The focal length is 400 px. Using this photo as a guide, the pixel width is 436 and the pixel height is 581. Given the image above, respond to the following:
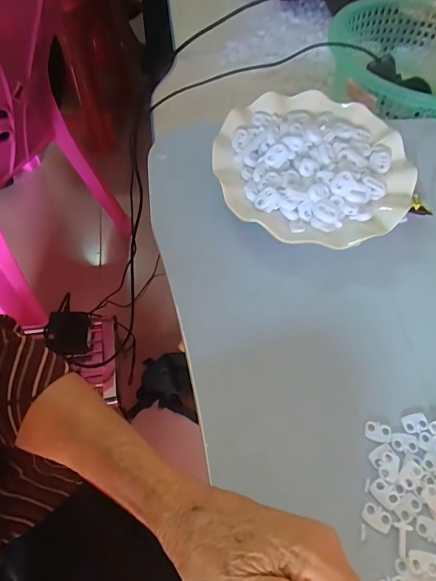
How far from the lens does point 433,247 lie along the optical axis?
356 millimetres

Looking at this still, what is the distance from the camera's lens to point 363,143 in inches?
14.75

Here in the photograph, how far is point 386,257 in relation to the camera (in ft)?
1.121

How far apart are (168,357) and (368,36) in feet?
2.383

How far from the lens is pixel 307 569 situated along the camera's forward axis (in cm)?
18.0

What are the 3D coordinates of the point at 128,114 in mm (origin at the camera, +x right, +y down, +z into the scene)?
(-268, -529, 1192)

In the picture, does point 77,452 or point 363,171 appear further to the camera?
point 363,171

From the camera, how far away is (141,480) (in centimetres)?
22.4

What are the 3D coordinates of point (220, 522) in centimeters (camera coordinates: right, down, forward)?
(0.1, 11.5, 19.6)

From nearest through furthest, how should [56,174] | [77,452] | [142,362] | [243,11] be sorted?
[77,452] → [243,11] → [142,362] → [56,174]

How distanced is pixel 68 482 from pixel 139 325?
0.629 meters

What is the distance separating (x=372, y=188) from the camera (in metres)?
0.351

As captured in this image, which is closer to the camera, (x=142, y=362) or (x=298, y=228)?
(x=298, y=228)

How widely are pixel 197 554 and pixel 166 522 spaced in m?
0.023

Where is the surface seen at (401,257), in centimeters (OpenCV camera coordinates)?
(16.0, -2.9, 34.5)

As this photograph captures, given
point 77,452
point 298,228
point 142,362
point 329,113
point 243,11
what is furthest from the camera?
point 142,362

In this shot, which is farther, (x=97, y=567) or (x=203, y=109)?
(x=203, y=109)

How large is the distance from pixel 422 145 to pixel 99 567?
0.543 metres

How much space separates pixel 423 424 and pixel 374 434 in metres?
0.037

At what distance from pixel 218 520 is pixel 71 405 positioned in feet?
0.419

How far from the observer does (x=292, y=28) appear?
0.596m

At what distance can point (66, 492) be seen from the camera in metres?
0.391

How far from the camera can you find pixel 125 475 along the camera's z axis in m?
0.232
